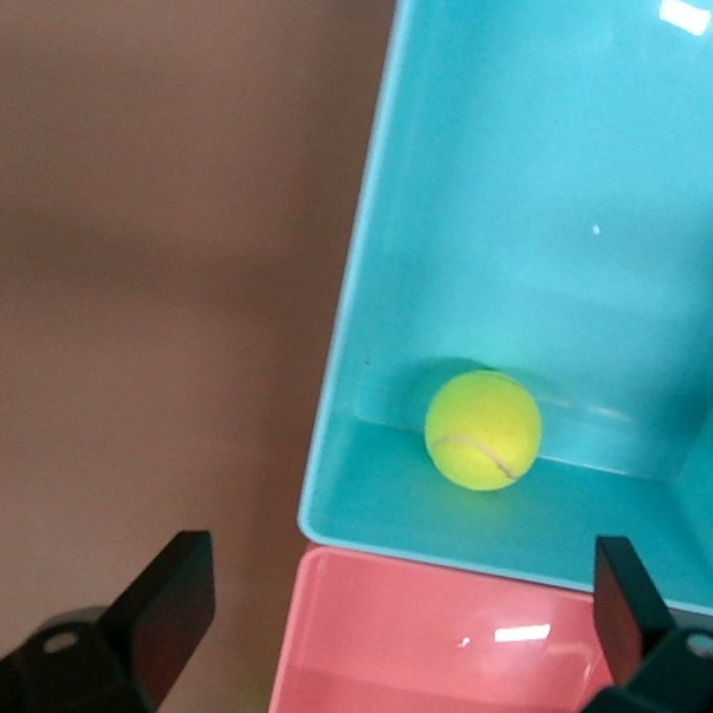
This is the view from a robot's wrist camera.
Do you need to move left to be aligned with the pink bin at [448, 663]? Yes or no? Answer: No
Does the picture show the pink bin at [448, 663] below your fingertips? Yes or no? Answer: Yes
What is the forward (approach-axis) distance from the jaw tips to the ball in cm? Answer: 17.9
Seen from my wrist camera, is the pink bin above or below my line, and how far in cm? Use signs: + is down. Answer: 24.1
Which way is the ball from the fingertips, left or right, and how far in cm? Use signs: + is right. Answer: 3.0
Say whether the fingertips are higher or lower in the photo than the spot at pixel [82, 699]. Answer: Higher
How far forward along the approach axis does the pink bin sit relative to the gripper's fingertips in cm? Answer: 29.7
